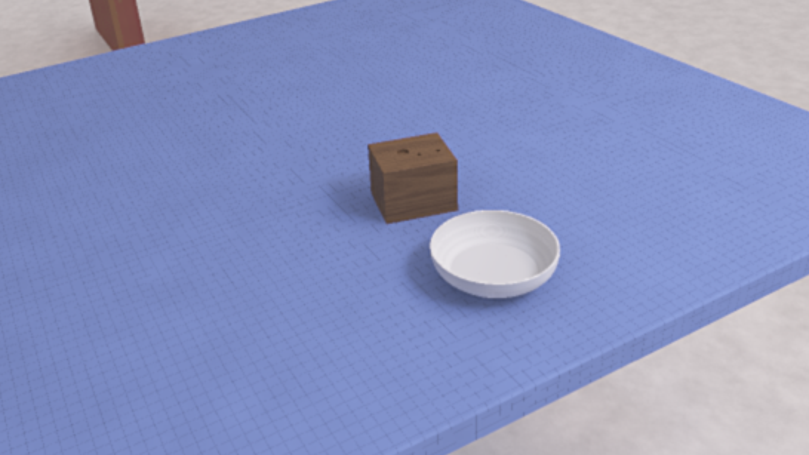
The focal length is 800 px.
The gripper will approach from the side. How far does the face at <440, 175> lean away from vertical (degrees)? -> 0
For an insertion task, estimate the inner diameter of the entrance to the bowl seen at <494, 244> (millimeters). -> 107
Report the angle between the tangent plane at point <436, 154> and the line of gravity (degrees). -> 89
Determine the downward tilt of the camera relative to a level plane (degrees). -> 34
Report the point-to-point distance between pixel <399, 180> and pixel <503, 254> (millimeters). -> 121
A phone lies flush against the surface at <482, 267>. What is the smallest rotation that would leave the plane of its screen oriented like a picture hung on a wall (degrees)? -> 90
